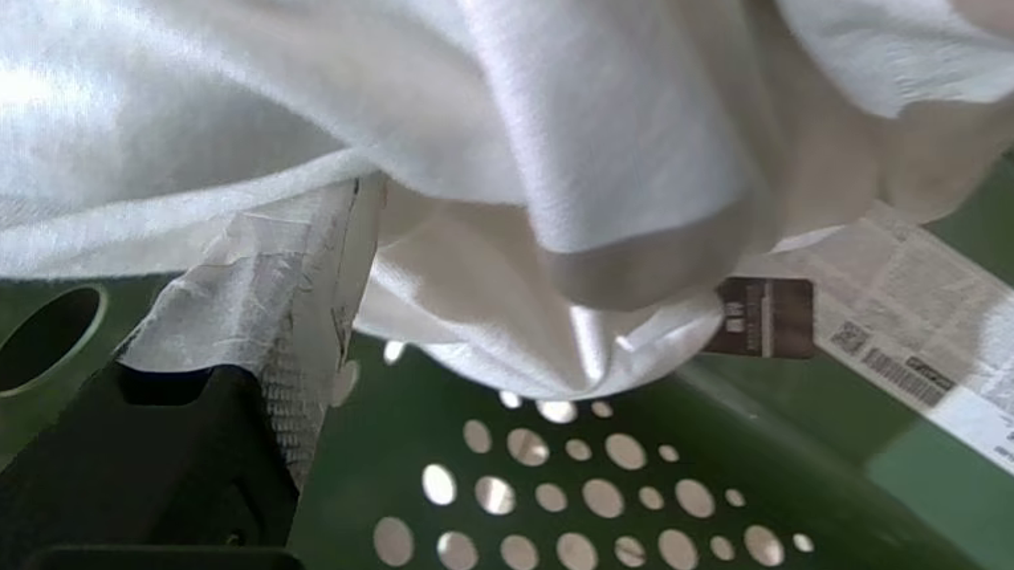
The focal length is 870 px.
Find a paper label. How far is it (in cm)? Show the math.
Position in the image: (952, 338)
Edges: (887, 392), (973, 263)
Size in pixels = √((973 − 887)² + (392 − 263)²) = 155 px
Actual size ≈ 6.7 cm
Depth = focal length × actual size ÷ size in pixels = 870 × 6.7 ÷ 155 = 37.6 cm
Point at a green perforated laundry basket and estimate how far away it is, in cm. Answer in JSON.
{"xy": [579, 538], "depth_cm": 31.4}
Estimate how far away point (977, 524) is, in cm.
37.6
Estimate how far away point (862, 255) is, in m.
0.358
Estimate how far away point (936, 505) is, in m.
0.378
